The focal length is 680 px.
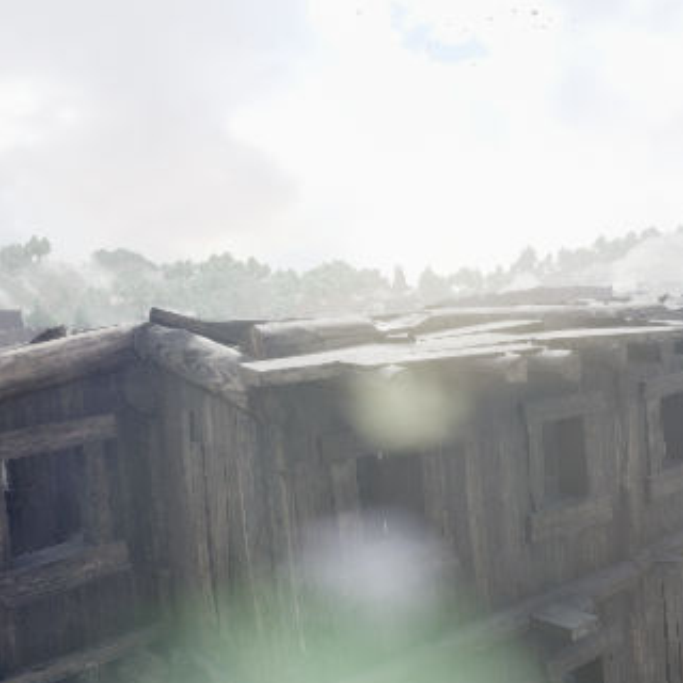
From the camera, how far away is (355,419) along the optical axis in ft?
18.5

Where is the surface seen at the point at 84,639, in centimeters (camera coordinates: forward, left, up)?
(633, 248, -287)

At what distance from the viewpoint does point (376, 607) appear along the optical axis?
5526mm

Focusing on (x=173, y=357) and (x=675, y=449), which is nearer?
(x=173, y=357)

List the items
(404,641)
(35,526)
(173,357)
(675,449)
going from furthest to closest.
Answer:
1. (35,526)
2. (675,449)
3. (173,357)
4. (404,641)

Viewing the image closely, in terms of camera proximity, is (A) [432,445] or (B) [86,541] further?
(B) [86,541]

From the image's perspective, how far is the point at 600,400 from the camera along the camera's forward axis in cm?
733

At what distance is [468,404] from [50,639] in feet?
14.7

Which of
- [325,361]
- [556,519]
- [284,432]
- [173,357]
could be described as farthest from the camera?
[556,519]

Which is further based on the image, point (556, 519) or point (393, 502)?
point (393, 502)

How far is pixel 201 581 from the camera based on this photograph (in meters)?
6.00

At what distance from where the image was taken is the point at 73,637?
20.6 ft

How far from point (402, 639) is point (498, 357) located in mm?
2633

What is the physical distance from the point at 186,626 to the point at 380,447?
2.78 metres

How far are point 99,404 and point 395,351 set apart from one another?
10.6 feet

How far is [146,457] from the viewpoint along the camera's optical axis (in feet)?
22.6

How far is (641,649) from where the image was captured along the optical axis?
7.45 meters

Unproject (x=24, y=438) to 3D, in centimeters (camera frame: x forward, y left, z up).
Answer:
(627, 282, -91)

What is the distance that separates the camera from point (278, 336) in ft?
17.5

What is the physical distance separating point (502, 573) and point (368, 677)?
72.9 inches

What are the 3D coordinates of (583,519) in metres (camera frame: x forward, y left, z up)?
(7.02, -2.63, -1.93)

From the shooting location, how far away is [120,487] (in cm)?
676

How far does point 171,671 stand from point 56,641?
1.10 meters
